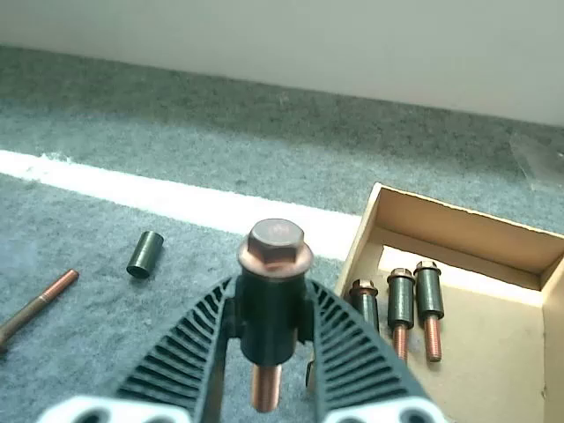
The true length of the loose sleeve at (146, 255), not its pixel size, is 38mm.
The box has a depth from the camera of 315mm.
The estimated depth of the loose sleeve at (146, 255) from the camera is 305mm.
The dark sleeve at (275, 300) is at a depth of 110mm.
